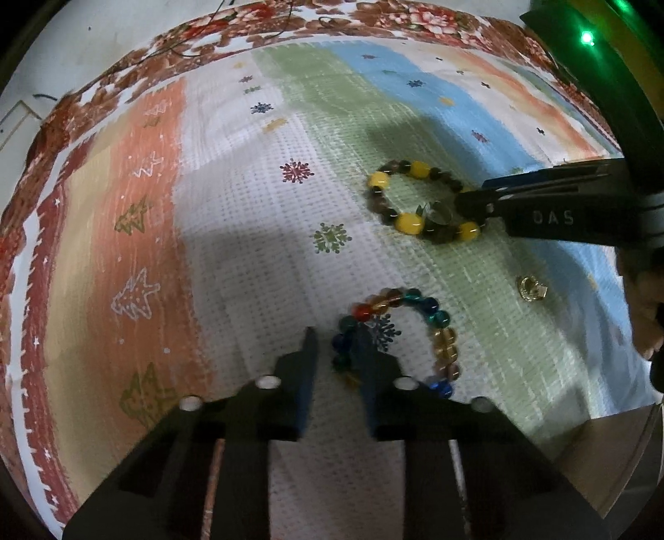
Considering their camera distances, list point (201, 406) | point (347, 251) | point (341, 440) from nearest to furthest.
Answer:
1. point (201, 406)
2. point (341, 440)
3. point (347, 251)

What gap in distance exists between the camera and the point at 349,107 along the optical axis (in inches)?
8.17

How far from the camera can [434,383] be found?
0.11 m

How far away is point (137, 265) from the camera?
13.3cm

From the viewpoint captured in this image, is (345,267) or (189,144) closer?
(345,267)

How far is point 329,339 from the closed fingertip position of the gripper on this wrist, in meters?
0.01

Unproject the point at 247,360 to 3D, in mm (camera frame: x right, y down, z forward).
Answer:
(-43, 42, 113)

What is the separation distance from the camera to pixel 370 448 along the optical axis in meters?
0.10

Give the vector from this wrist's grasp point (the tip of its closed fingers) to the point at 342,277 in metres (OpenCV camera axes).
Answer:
(0.003, -0.033, 0.003)

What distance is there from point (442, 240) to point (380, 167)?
7.0 centimetres

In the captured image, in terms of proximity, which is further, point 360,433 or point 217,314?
point 217,314

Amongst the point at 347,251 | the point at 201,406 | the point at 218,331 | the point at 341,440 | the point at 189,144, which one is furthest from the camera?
the point at 189,144

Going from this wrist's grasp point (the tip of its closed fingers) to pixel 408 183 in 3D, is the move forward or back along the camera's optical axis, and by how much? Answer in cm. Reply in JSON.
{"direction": "forward", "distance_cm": 3.4}

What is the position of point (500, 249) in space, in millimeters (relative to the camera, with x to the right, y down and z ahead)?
(110, -16, 144)

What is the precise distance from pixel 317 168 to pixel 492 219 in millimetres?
130

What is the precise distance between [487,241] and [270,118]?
208 millimetres

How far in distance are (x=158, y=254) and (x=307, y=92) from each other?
0.22m

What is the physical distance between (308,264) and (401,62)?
37.4 centimetres

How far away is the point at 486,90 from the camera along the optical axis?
0.26 m

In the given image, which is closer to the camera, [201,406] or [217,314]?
[201,406]

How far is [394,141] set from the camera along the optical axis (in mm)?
186

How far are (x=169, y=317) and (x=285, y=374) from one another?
8.6cm

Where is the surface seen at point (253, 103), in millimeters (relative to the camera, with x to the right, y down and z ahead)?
(-87, -180, 214)

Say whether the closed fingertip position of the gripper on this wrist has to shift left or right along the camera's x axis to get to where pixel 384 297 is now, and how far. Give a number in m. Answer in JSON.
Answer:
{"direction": "right", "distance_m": 0.025}

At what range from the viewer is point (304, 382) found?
8.1 centimetres

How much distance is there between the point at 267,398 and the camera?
2.79 inches

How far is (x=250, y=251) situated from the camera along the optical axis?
139 millimetres
